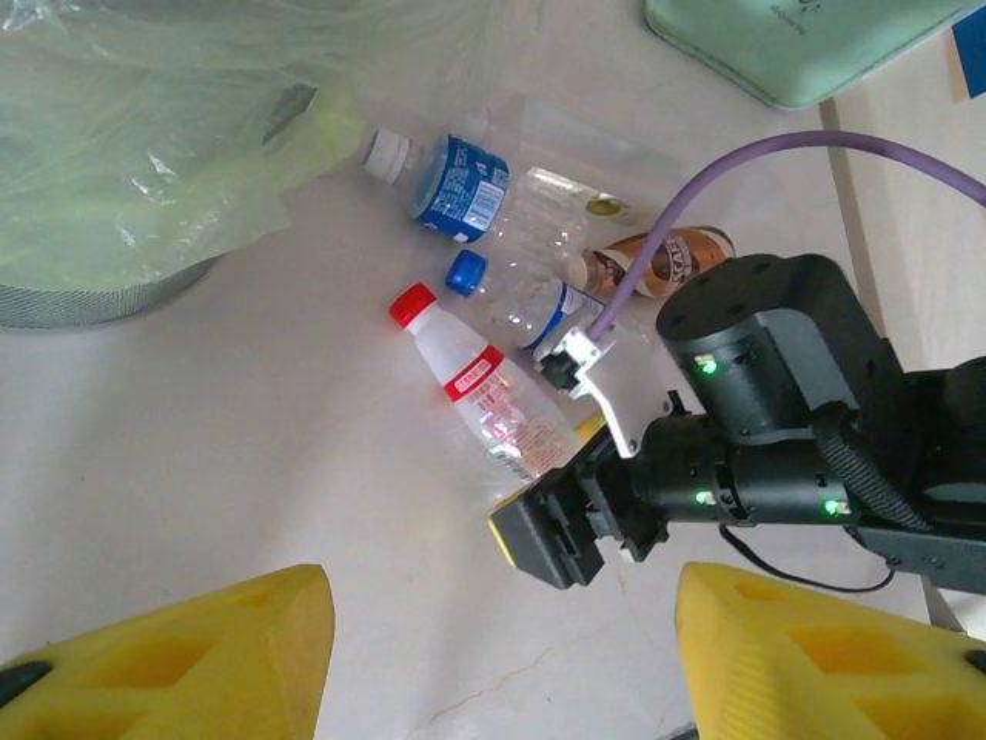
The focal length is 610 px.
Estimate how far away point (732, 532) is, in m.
0.526
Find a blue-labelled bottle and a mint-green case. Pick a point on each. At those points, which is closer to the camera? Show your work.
Blue-labelled bottle: pixel (459, 182), depth ≈ 39.1 cm
Mint-green case: pixel (786, 39), depth ≈ 61.2 cm
Comparison: 39.1 < 61.2
Closer: blue-labelled bottle
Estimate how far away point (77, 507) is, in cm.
30.3
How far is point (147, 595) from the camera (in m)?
0.310
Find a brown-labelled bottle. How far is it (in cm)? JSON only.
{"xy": [675, 259], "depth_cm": 48.7}
